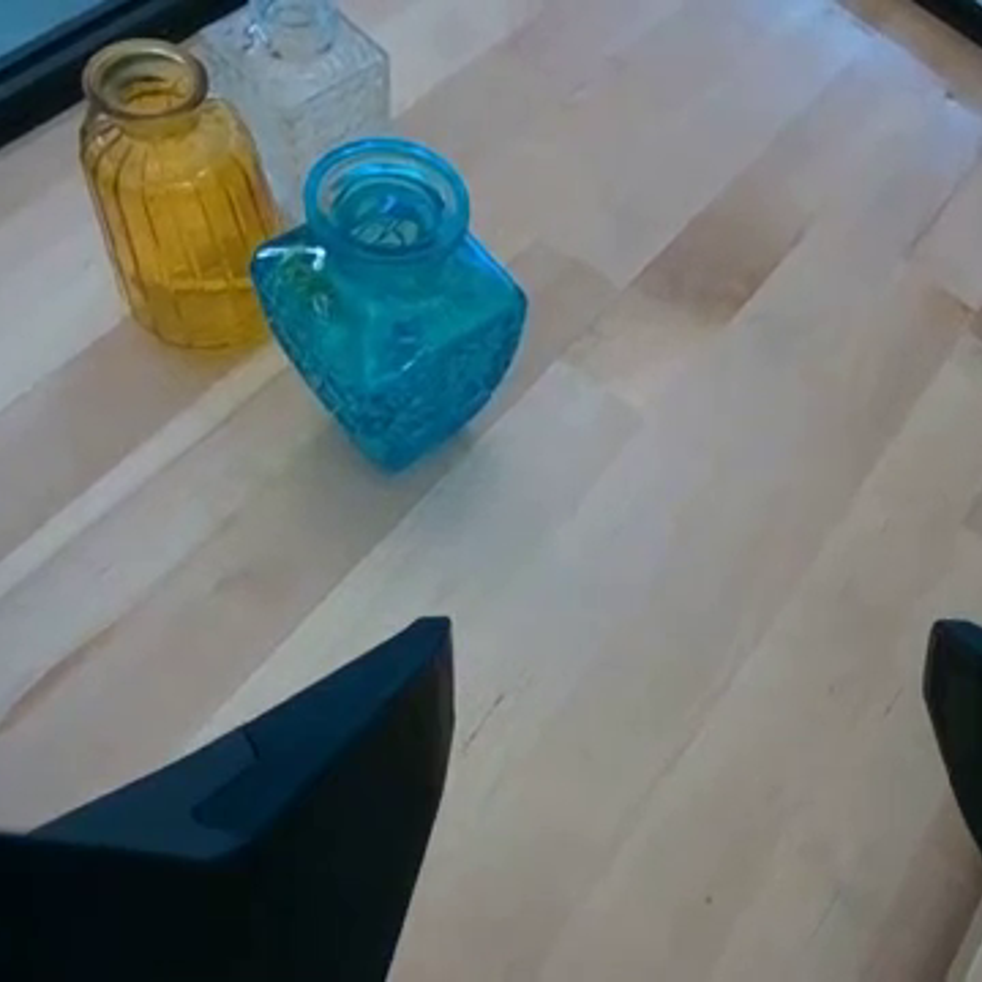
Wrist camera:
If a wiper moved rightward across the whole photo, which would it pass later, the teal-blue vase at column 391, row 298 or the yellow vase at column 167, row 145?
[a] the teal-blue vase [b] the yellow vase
a
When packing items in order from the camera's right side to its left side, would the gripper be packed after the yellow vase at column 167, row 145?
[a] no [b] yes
a
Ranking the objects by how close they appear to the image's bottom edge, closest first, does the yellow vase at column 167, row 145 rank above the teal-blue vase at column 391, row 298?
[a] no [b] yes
a
